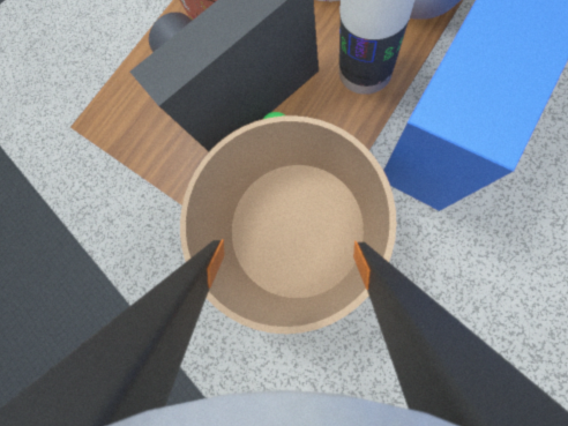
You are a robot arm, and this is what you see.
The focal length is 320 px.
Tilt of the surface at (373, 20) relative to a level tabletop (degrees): 63
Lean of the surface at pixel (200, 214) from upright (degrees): 8
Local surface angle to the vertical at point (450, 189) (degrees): 0
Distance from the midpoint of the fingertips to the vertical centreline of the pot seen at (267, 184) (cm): 3.0
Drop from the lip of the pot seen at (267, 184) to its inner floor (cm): 7.6
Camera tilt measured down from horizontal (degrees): 77
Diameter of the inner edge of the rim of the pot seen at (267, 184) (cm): 14.7
